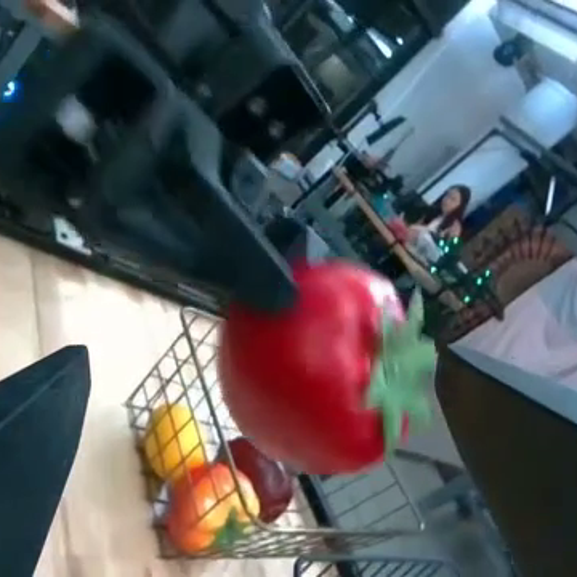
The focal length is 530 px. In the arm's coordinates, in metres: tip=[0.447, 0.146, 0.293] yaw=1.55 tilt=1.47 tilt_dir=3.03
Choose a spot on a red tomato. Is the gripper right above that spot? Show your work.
Red tomato: at (298, 353)
Spot straight below the gripper: below the picture
Offset right in the picture ≈ 0.020 m
Offset up in the picture ≈ 0.035 m
Picture right, in the arm's axes = (cos(yaw), sin(yaw)) = (cos(1.55), sin(1.55)) = (0.021, 1.000)
Picture up, in the arm's axes = (-sin(yaw), cos(yaw)) = (-1.000, 0.021)
Move = offset right * picture right + offset up * picture up = 0.020 * (0.021, 1.000) + 0.035 * (-1.000, 0.021) = (-0.035, 0.021) m
Target = tip + move = (0.447, 0.146) + (-0.035, 0.021) = (0.412, 0.167) m
Distance to move = sqrt((-0.035)^2 + 0.021^2) = 0.041 m
Lined up (within 0.02 m)? 0.041 >= 0.02, so no
